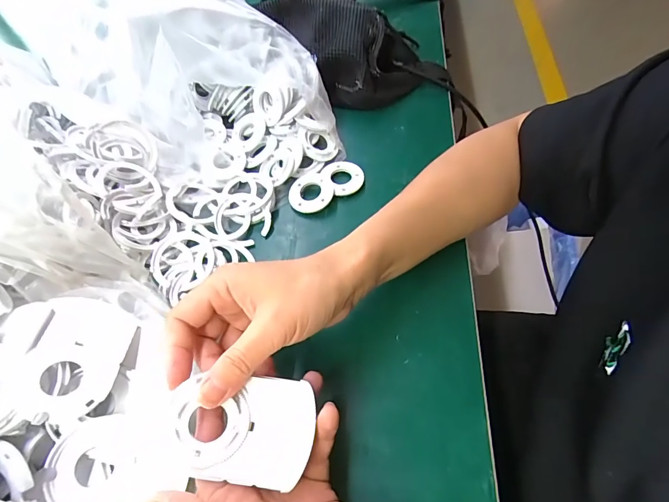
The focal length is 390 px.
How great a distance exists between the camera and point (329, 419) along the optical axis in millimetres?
214

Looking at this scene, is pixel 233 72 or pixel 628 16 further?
pixel 233 72

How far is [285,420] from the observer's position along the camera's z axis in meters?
0.22

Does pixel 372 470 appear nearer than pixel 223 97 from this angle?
Yes

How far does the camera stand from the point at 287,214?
15.16 inches

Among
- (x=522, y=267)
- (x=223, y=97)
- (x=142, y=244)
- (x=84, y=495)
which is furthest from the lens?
(x=522, y=267)

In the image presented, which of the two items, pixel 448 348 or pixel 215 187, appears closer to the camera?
pixel 448 348

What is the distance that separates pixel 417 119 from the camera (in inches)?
18.18

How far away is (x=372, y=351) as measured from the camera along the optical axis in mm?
296

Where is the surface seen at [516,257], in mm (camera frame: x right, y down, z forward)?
(499, 21, 1051)

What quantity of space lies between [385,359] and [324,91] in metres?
0.28

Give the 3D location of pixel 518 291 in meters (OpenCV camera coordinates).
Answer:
(0.525, 0.119, 1.093)

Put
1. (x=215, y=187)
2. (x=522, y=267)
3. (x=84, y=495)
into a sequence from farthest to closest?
(x=522, y=267) → (x=215, y=187) → (x=84, y=495)

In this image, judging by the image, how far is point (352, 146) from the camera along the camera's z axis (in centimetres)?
42.7

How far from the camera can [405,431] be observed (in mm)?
266

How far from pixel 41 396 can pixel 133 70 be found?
30.7cm

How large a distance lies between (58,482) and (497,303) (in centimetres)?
107.6

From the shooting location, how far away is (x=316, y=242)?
0.37m

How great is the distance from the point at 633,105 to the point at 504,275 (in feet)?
2.96

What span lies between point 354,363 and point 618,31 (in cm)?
35.2

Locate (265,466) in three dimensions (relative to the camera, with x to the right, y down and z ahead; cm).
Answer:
(-3.8, 12.0, 21.0)

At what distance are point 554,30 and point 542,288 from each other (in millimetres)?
913

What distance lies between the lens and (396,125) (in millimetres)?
453
